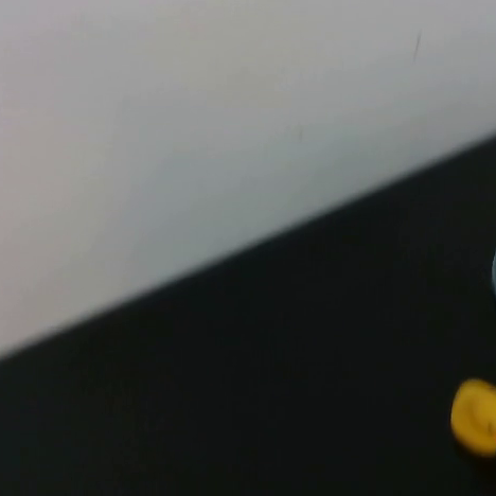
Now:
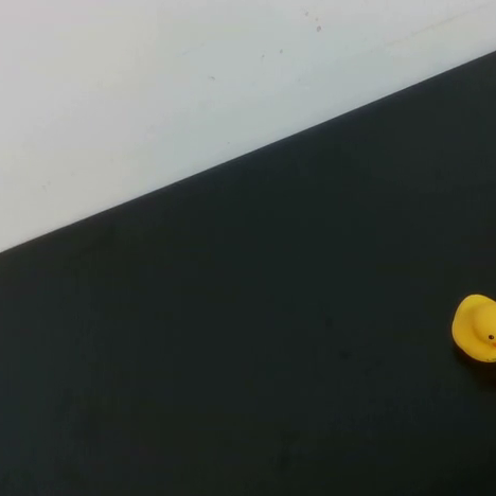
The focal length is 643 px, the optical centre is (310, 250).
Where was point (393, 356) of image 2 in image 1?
[397, 455]
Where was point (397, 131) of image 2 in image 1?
[386, 224]
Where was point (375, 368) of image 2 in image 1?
[380, 469]
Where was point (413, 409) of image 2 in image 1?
out of view
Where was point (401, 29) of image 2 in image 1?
[382, 129]
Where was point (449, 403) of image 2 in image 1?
out of view
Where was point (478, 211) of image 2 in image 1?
[470, 301]
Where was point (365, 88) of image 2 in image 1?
[352, 184]
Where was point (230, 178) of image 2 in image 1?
[226, 278]
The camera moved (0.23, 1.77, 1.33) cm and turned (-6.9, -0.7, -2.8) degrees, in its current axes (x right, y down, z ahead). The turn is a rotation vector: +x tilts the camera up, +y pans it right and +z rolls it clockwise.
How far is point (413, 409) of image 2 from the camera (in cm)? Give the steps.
In image 1: out of view, so can't triangulate
Depth ≈ 45.4 cm
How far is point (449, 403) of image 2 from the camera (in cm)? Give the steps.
In image 1: out of view, so can't triangulate
Depth ≈ 45.3 cm
